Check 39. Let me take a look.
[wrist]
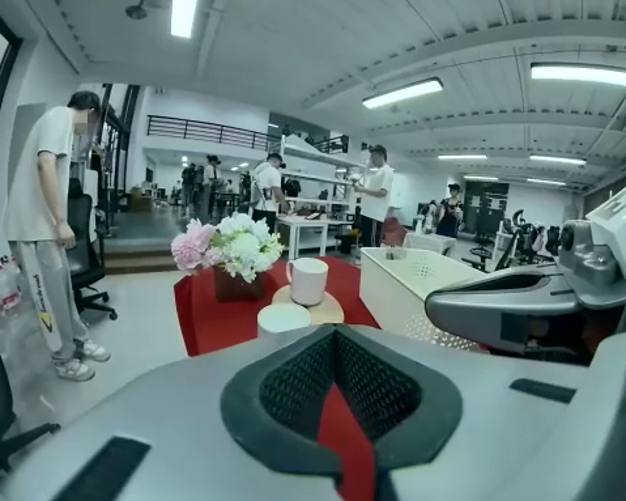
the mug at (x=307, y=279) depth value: 442mm
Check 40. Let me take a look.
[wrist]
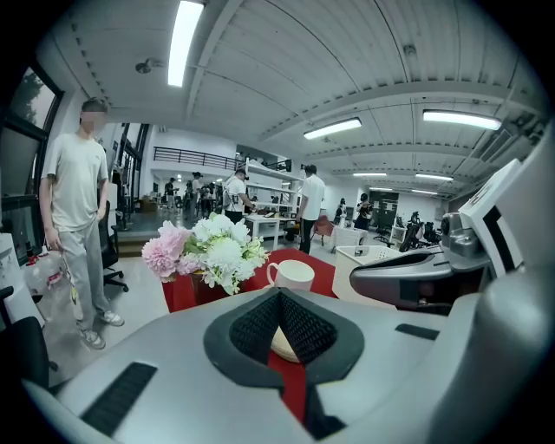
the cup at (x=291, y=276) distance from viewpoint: 258mm
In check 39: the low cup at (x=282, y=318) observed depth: 293mm
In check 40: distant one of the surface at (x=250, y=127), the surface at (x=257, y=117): the surface at (x=250, y=127)
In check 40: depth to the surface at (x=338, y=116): 1867mm
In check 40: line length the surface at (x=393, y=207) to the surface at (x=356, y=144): 3238mm
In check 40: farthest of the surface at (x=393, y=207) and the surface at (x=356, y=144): the surface at (x=393, y=207)
